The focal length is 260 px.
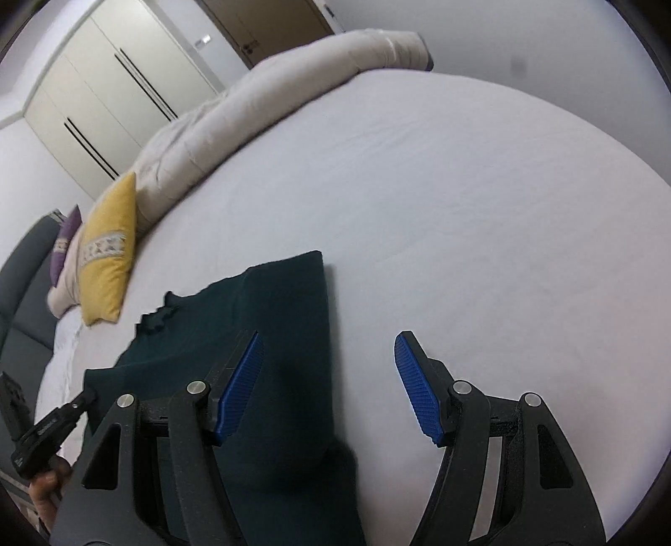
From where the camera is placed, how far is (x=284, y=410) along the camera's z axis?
6.37 inches

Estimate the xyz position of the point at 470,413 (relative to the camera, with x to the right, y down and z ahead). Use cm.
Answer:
(4.3, 4.4, 6.3)

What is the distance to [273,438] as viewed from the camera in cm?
15.0

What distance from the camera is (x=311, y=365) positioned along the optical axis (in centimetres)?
18.6

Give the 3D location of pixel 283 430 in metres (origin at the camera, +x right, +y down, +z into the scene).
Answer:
(-0.033, 0.109, 0.153)

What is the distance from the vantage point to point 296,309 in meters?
0.209

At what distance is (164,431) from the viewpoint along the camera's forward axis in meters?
0.060

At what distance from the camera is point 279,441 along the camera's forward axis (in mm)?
149

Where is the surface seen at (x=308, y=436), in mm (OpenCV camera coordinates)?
(-16, 112, 152)

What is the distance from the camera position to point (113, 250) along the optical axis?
584 mm

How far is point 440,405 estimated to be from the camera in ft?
0.233

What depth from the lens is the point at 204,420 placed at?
2.57 inches
